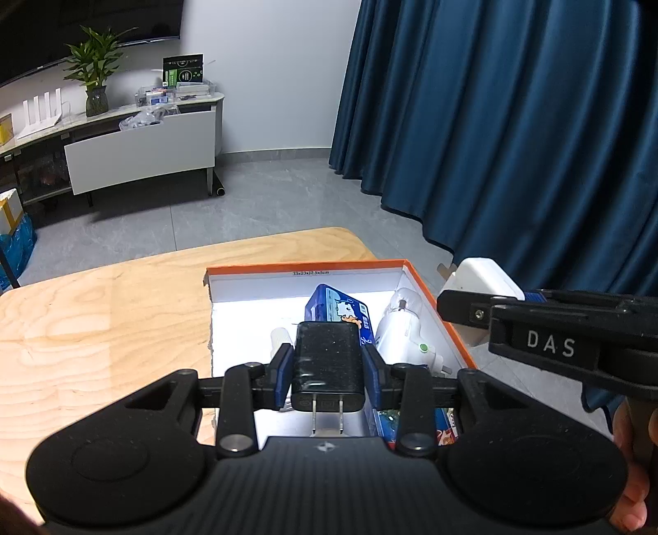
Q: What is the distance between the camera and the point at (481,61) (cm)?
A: Estimated at 80.9cm.
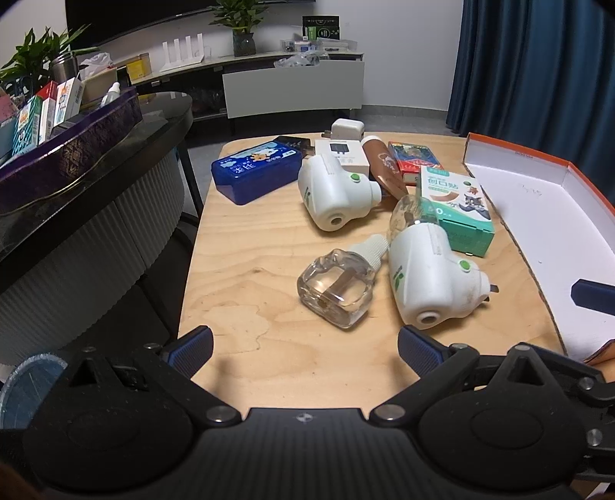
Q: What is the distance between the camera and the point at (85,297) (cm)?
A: Estimated at 29.6cm.
